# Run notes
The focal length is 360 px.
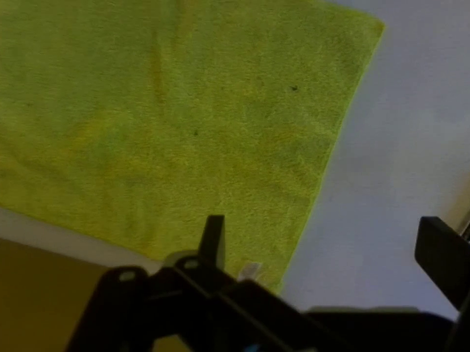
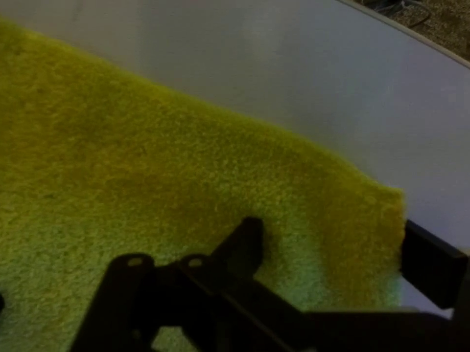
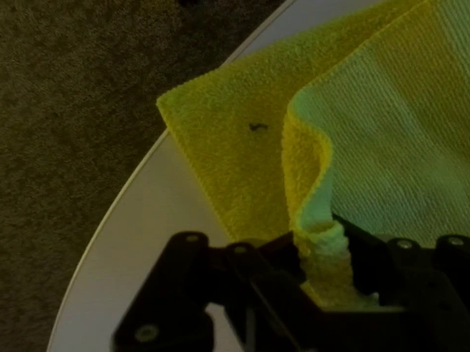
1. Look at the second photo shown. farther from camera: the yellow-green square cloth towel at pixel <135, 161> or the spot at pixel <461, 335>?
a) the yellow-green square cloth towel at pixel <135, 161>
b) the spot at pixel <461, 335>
a)
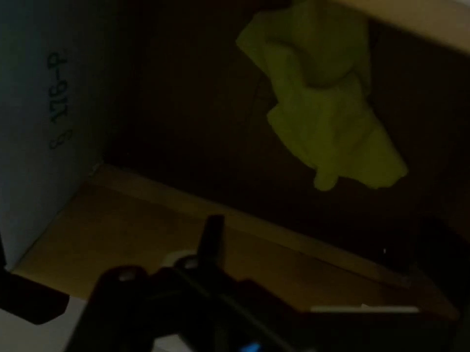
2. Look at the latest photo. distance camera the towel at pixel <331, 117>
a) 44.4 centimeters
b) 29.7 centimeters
a)
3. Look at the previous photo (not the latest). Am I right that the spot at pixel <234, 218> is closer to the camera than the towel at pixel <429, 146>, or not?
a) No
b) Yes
a)
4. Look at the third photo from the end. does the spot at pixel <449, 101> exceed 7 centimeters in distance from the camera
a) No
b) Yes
b)
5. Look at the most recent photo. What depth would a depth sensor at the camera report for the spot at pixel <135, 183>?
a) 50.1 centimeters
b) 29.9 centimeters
a)
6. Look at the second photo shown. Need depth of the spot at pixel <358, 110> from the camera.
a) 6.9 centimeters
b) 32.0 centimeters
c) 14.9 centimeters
c)
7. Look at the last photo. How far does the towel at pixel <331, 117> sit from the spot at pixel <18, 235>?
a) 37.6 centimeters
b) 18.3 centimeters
a)
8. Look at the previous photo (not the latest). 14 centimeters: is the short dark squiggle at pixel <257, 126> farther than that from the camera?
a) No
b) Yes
b)
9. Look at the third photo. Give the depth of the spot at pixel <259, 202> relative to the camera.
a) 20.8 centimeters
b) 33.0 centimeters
a)
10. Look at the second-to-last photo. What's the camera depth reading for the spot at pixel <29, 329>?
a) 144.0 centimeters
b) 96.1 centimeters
a)
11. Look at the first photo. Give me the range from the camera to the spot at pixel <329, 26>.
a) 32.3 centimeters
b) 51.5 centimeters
a)
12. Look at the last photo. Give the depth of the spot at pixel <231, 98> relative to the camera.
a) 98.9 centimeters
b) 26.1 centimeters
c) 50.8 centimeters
c)
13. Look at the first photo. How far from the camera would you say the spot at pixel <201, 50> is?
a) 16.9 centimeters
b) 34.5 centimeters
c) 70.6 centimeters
b)
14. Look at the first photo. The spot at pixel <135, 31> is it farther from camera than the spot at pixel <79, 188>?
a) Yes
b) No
b)
